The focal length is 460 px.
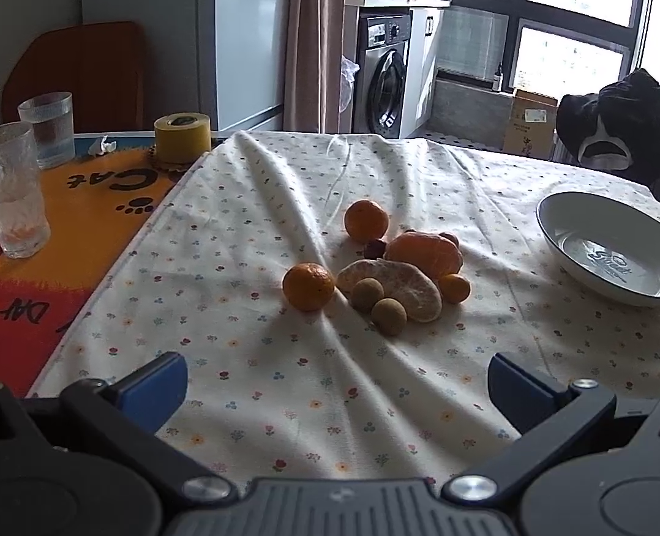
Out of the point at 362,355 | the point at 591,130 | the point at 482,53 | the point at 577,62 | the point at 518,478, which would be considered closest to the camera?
the point at 518,478

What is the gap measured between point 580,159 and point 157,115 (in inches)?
49.77

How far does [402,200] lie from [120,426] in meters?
0.465

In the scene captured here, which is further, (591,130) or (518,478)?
(591,130)

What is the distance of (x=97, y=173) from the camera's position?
55.6cm

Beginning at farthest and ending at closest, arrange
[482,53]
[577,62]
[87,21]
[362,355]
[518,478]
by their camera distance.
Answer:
[482,53], [577,62], [87,21], [362,355], [518,478]

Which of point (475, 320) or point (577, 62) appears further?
point (577, 62)

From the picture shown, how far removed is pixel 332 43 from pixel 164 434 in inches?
53.57

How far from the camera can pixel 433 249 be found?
39.5cm

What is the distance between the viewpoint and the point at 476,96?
8.831 ft

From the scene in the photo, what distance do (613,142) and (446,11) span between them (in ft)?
6.403

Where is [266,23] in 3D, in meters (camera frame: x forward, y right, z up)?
(1.121, -0.179, 0.672)

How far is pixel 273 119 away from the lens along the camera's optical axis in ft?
4.326

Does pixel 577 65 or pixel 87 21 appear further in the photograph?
pixel 577 65

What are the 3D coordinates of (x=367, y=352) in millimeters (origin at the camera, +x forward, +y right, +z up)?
(325, 27, -61)

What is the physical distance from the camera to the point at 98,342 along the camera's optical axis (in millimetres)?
309

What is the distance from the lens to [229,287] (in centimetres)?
37.6

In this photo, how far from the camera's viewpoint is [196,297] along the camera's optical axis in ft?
1.195

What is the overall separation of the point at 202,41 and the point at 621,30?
2543mm

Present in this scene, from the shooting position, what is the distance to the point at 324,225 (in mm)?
467

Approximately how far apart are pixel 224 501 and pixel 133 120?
1111mm

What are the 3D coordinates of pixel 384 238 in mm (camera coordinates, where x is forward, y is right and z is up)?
(450, 54, 29)

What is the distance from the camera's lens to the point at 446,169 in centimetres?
61.0
